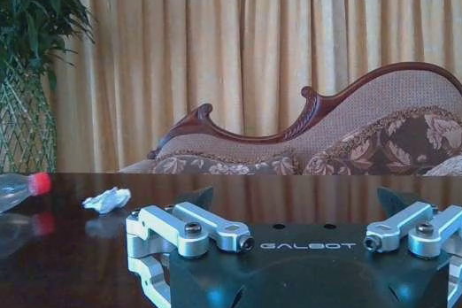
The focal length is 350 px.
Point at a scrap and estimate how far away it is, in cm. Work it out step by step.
Pixel: (107, 201)
Opposite edges: (88, 209), (130, 192)
Apparent size = sqrt((130 - 88)^2 + (209 - 192)^2) = 45 px
Physical size: about 6.1 cm
Depth = focal length * physical size / apparent size = 350 * 6.1 / 45 = 47.4 cm
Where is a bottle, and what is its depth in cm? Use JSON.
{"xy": [18, 188], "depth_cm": 49.7}
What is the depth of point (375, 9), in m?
2.258
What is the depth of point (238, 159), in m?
1.718
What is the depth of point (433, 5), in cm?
222.7
